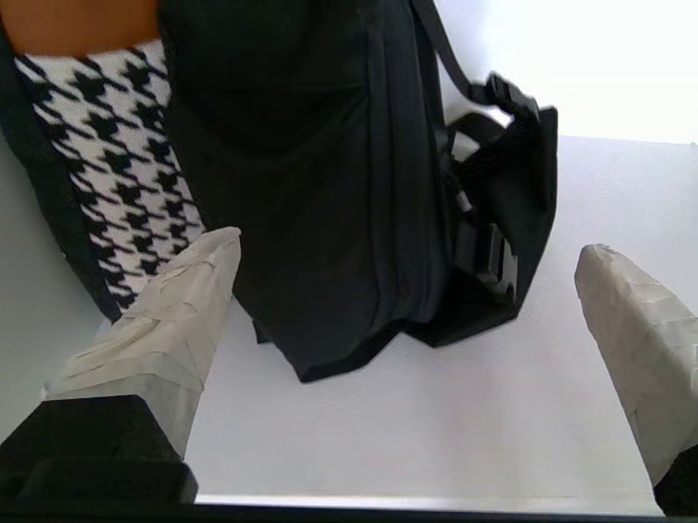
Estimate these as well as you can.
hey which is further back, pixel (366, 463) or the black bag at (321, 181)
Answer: pixel (366, 463)
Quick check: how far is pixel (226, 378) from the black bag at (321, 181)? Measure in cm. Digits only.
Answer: 19.1
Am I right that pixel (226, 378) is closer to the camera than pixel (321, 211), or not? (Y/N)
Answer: N
